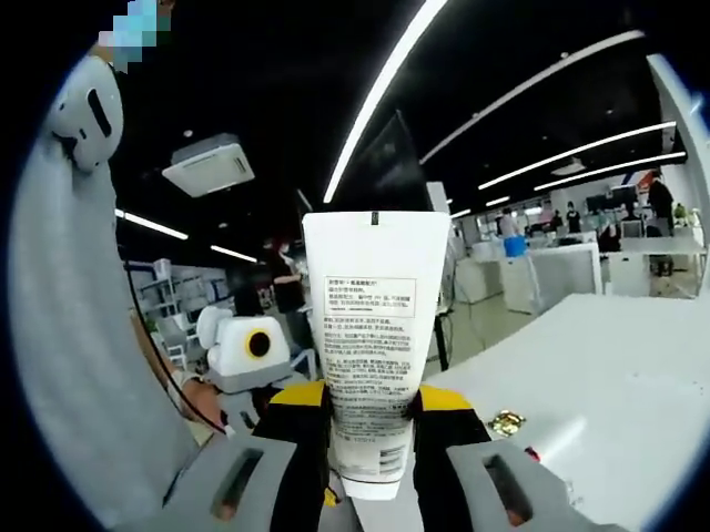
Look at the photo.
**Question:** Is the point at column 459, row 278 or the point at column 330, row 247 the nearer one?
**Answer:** The point at column 330, row 247.

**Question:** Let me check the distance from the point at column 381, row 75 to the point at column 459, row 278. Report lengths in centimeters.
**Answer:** 322.1 centimetres.

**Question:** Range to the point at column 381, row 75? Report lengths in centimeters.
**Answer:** 139.7 centimetres.

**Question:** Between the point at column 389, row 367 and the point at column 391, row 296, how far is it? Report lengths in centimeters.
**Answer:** 3.0 centimetres.

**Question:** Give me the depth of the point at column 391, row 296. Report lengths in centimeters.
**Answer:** 9.0 centimetres.

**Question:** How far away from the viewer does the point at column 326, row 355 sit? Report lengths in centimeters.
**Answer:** 9.3 centimetres.

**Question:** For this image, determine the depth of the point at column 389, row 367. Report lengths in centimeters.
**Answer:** 9.3 centimetres.

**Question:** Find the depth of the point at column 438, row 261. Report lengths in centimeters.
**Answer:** 8.7 centimetres.

